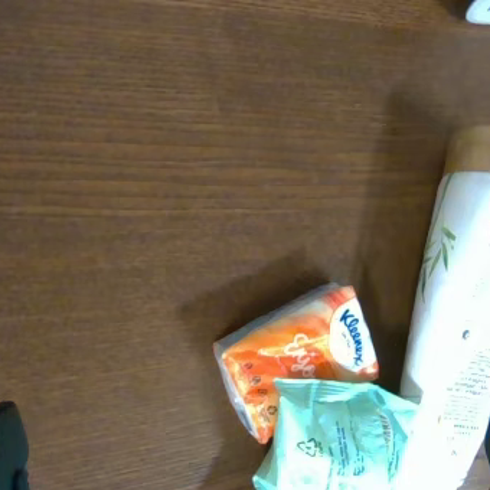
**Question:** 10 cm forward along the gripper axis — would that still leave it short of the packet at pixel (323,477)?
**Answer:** no

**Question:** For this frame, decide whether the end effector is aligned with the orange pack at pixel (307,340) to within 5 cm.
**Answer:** no

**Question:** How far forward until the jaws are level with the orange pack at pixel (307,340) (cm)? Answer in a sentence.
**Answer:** In the pointing direction, the distance still to close between the jaws and the orange pack at pixel (307,340) is 11.5 cm.

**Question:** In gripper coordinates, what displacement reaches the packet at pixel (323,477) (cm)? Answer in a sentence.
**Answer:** The TCP reaches the packet at pixel (323,477) after a tool-frame translation of 3.0 cm right, 11.1 cm down and 7.7 cm forward.

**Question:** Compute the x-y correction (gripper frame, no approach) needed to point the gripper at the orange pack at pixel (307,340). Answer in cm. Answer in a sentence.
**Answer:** To center the orange pack at pixel (307,340) on the tool axis, the gripper moves 2.4 cm right and 6.2 cm down.

